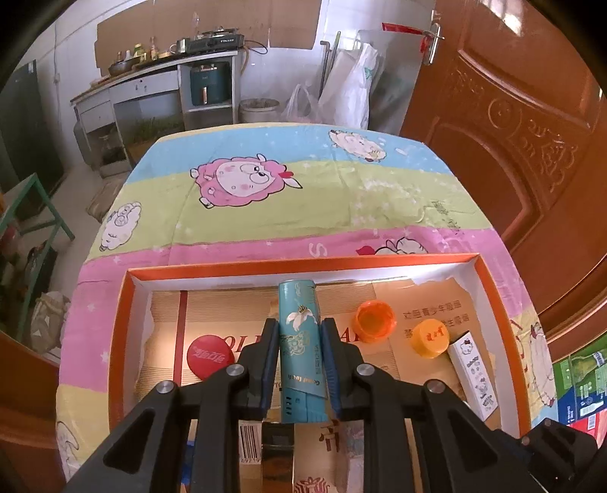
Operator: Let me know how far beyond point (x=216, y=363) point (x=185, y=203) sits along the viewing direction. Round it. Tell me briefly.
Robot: Estimated 10 cm.
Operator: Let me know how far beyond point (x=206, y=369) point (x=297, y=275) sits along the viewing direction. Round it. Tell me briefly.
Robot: Estimated 4 cm.
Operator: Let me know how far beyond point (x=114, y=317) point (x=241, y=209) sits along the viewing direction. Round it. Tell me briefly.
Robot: Estimated 8 cm.
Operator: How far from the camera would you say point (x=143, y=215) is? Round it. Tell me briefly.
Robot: Close to 21 cm.
